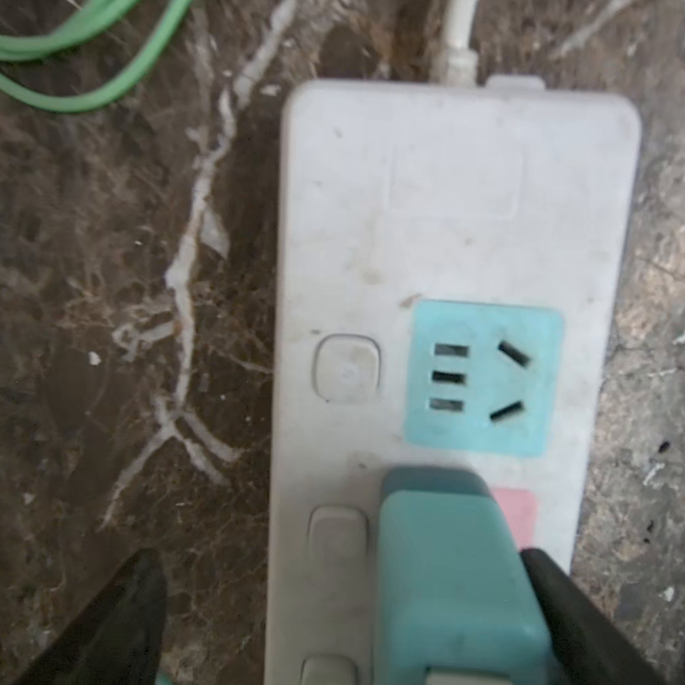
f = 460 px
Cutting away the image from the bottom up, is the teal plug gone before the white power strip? yes
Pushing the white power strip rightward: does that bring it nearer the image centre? no
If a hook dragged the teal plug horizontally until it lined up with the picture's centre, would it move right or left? left
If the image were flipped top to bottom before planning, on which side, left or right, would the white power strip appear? right
